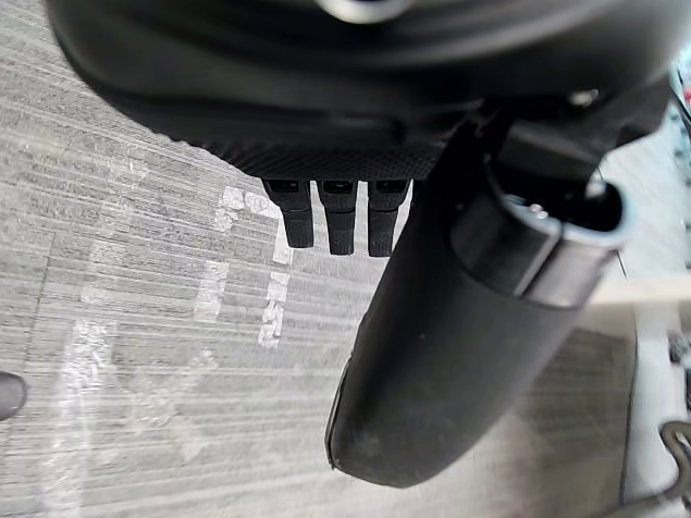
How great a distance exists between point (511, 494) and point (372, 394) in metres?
1.240

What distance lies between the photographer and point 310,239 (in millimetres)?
164

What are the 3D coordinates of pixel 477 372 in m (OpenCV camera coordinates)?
(0.022, 0.019, 0.053)

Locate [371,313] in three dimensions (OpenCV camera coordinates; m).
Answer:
(0.005, 0.011, 0.063)

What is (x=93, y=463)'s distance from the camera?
0.464 meters

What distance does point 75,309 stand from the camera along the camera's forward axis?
1.580ft

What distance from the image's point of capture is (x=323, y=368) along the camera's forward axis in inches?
26.67

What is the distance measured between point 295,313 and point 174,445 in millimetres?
291

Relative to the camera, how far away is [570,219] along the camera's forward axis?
0.051 meters

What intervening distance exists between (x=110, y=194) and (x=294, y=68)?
23.46 inches

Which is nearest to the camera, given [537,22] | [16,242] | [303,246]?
[537,22]

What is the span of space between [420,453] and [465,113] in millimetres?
66

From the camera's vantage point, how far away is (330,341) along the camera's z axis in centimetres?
69.4

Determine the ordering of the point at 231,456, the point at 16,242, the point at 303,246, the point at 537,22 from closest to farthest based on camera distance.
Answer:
the point at 537,22 → the point at 303,246 → the point at 16,242 → the point at 231,456

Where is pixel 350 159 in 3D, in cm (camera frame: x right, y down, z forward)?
(0.1, -2.3, 7.5)

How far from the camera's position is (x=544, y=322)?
0.048 m

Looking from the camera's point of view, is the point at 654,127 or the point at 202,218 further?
the point at 202,218

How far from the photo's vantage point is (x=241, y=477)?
563mm

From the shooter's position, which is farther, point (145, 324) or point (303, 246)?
point (145, 324)

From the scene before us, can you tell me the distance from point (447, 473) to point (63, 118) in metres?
1.081

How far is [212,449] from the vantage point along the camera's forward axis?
0.547m

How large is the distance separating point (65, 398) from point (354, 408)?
580mm

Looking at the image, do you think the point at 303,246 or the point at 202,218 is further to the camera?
the point at 202,218
